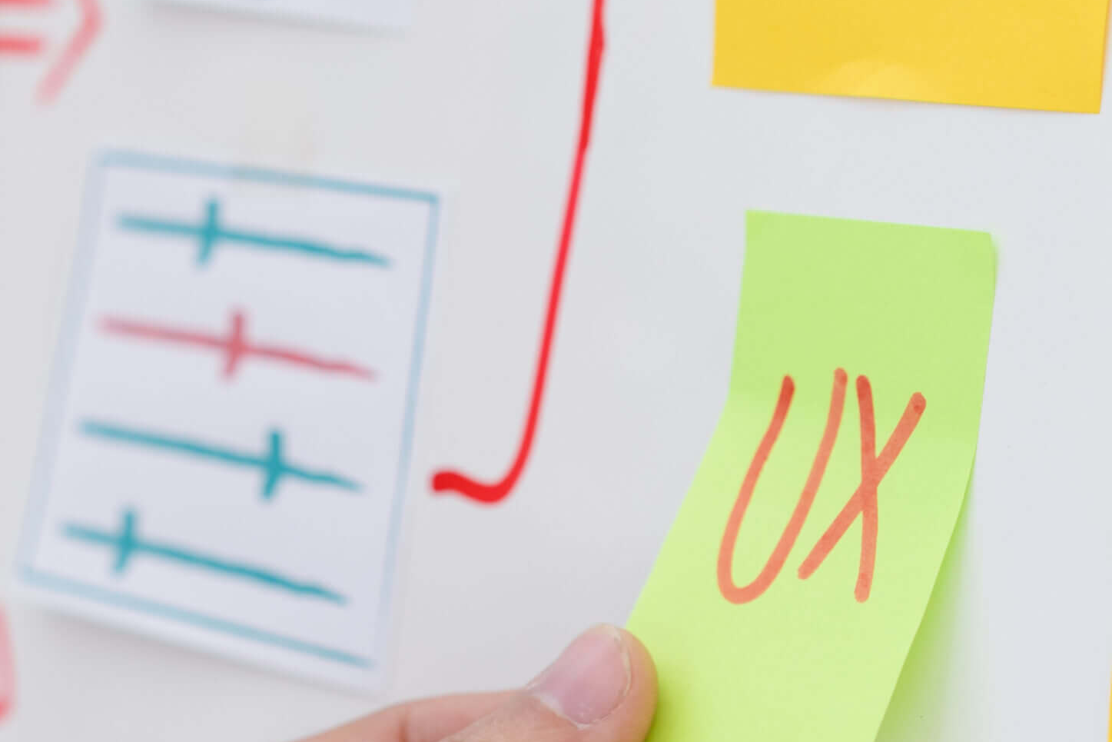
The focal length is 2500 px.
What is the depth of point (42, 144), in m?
0.394
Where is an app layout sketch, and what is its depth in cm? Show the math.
Pixel: (235, 410)
Endpoints: (217, 646), (253, 174)
Size in the image = √((253 − 217)² + (646 − 174)²) = 473 px
True size ≈ 6.9 cm
Depth = focal length × true size / size in the image = 2500 × 6.9 / 473 = 36.5 cm
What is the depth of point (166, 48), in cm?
37.8
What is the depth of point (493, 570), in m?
0.339
